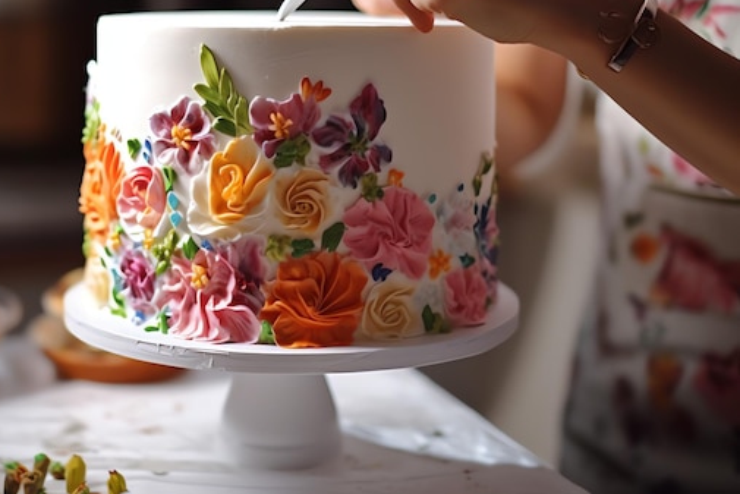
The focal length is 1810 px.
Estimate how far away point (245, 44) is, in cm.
99.4
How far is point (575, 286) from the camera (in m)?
1.533
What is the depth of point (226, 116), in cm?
99.7
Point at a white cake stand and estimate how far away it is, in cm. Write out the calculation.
Position in the image: (280, 377)
Edge pixels: (69, 329), (500, 342)
Apparent span = √((500 − 69)² + (342 − 329)²) = 431 px
Real span ≈ 25.8 cm
Distance from the camera = focal length × real span ÷ apparent span = 1810 × 25.8 ÷ 431 = 108.3 cm
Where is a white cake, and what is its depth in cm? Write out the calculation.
Position in the image: (289, 176)
Edge pixels: (87, 161), (494, 191)
Apparent span = √((494 − 87)² + (191 − 161)²) = 408 px
Real span ≈ 22.8 cm
Distance from the camera = focal length × real span ÷ apparent span = 1810 × 22.8 ÷ 408 = 101.1 cm
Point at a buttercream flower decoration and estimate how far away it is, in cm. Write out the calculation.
Position in the image: (100, 189)
Edge pixels: (85, 252), (104, 138)
Apparent span = √((104 − 85)² + (252 − 138)²) = 116 px
Real span ≈ 6.8 cm
Distance from the camera = focal length × real span ÷ apparent span = 1810 × 6.8 ÷ 116 = 106.1 cm
